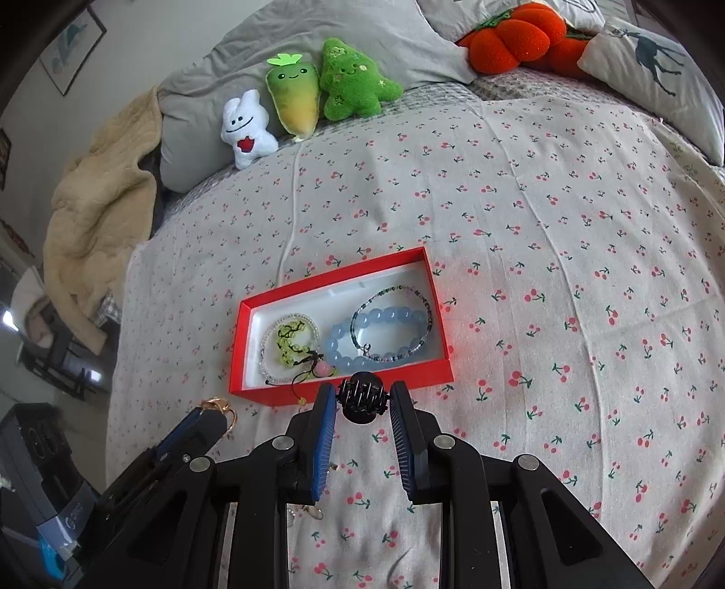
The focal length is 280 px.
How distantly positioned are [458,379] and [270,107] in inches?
25.13

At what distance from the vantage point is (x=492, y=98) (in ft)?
1.347

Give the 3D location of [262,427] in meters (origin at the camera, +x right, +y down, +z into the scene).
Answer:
(-0.098, 0.105, 0.242)

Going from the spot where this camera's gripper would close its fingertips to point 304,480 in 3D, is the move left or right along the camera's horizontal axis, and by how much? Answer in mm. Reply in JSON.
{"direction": "left", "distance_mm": 17}

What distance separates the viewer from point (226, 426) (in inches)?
5.96

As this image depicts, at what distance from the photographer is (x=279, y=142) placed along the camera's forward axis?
511 mm

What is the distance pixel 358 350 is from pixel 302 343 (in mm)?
52

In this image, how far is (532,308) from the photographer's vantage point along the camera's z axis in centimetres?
20.3

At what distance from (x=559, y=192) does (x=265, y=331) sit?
0.357 meters

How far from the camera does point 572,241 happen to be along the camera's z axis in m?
0.211

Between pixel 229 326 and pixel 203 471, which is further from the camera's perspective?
pixel 229 326

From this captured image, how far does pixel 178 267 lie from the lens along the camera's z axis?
448mm

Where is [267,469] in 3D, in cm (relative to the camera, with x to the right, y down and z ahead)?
(-2.7, 4.1, 6.6)

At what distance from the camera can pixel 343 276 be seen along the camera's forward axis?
0.229 m

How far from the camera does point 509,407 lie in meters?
0.175

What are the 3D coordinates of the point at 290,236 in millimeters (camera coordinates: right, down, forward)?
(-98, -109, 352)

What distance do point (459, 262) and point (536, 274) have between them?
0.238ft

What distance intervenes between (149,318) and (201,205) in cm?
25.0

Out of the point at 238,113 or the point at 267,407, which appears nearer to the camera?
the point at 267,407

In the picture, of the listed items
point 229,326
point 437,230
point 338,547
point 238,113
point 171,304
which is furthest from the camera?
point 238,113

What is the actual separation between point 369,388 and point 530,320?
0.510ft

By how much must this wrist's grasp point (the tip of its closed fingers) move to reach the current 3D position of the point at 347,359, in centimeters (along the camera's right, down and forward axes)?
(-1.3, -0.7, 7.1)

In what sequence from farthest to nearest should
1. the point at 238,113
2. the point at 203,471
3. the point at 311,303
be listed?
1. the point at 238,113
2. the point at 311,303
3. the point at 203,471

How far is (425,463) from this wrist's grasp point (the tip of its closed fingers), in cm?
6.0

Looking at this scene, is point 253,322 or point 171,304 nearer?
point 253,322

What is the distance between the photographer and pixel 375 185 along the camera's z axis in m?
0.316

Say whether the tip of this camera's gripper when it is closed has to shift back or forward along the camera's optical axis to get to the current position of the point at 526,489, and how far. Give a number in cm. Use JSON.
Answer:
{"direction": "back", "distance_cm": 7.4}
